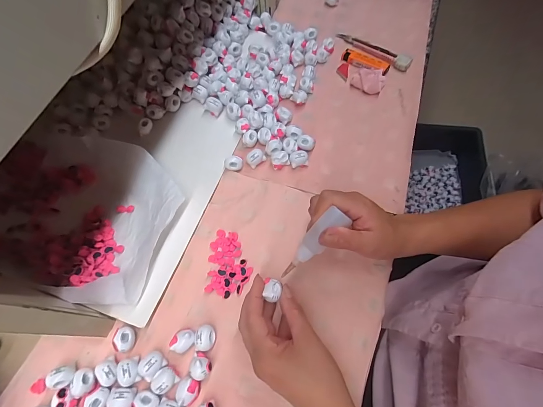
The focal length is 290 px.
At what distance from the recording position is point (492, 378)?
0.714 feet

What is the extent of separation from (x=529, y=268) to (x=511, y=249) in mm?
24

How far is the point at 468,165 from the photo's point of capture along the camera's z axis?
48.86 inches

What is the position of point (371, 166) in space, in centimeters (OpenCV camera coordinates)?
(14.3, -5.2, 41.5)

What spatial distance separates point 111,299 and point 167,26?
401 mm

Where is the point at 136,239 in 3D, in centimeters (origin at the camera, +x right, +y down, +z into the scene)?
(-17.0, 4.5, 36.9)

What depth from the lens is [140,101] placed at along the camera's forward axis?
0.45 metres

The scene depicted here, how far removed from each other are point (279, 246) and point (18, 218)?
0.35 m

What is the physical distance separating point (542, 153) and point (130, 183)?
50.14 inches

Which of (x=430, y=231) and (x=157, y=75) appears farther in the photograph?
(x=157, y=75)

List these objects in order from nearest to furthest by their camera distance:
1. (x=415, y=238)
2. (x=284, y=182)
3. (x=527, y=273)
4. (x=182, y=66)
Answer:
(x=527, y=273), (x=415, y=238), (x=284, y=182), (x=182, y=66)

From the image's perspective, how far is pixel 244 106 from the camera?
0.45m

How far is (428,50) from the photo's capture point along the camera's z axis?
0.52 metres

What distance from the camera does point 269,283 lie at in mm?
313

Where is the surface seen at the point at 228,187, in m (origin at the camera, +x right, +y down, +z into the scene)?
(-0.061, -0.023, 0.411)

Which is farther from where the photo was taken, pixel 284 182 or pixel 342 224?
pixel 284 182

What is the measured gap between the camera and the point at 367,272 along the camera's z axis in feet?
1.15

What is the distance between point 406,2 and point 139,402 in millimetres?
769

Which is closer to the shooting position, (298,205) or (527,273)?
(527,273)

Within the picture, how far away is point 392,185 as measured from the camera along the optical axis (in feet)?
1.30

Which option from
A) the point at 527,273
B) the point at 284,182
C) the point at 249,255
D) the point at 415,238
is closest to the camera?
the point at 527,273

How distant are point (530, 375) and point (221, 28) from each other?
56.9 cm

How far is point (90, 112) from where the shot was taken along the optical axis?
1.492ft
